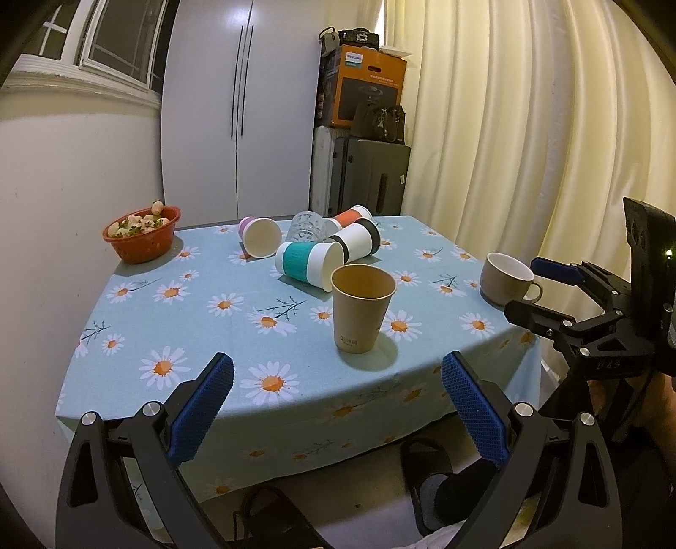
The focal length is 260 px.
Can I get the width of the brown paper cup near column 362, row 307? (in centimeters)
5.7 centimeters

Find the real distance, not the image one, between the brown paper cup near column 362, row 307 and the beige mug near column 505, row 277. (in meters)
0.281 meters

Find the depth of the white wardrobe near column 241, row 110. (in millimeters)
1275 millimeters

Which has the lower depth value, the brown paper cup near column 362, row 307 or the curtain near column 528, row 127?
the brown paper cup

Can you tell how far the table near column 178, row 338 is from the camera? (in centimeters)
28.0 centimeters

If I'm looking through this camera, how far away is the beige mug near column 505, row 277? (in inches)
14.6 inches

